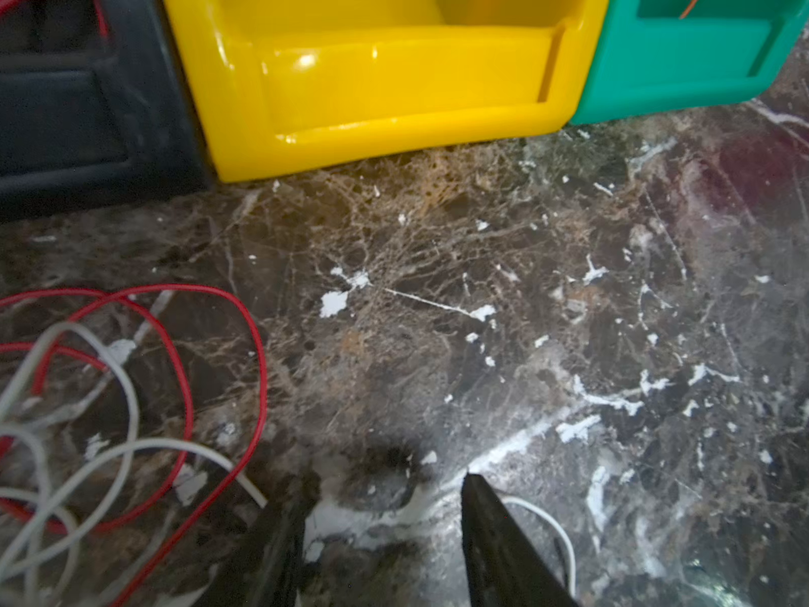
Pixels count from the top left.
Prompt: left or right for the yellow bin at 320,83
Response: Left, I think.

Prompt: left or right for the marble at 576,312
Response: Right, I think.

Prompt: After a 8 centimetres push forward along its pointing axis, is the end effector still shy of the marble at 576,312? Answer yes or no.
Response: no

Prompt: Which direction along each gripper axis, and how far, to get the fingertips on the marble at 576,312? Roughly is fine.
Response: Go 0.08 metres right, 0.02 metres up and 0.06 metres forward.

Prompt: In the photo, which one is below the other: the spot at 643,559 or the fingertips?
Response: In the photo, the spot at 643,559 is below the fingertips.

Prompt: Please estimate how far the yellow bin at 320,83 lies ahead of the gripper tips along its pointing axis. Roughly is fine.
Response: 0.04 metres forward.

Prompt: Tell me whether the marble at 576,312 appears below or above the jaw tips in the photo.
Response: In the photo, the marble at 576,312 is above the jaw tips.

